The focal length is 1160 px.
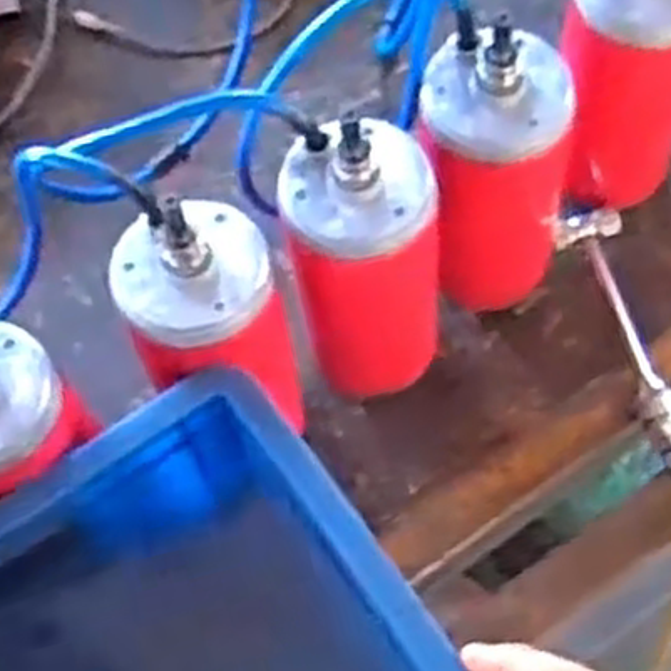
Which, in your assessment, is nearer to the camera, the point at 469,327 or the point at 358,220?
the point at 358,220

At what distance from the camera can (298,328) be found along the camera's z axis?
0.68 meters

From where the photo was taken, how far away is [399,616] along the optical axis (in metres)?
0.49

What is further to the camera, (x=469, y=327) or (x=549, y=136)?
(x=469, y=327)

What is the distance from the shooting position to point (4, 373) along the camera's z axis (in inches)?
20.62

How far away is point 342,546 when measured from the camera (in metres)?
0.51

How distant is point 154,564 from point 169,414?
98 mm

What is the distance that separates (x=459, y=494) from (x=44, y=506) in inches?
9.74

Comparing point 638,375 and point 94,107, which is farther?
point 94,107

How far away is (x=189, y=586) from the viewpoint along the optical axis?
0.59m

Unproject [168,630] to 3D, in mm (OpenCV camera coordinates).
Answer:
(-85, 150, 586)

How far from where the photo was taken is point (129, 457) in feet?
1.77

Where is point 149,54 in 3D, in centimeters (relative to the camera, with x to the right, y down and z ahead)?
(-12.6, -19.1, 82.2)

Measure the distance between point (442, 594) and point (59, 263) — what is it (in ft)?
1.02

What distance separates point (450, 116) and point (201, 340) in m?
0.16

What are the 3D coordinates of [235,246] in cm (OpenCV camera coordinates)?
(-4.5, -4.0, 53.7)

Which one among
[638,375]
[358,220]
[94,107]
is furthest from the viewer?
[94,107]

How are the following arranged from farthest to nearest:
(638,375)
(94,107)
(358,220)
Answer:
(94,107), (638,375), (358,220)

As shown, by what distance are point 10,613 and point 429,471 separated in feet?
0.80

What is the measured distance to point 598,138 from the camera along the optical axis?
2.276ft

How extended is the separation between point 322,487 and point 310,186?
0.464ft

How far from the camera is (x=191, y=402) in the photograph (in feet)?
1.77

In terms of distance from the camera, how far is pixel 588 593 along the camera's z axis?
0.64 metres
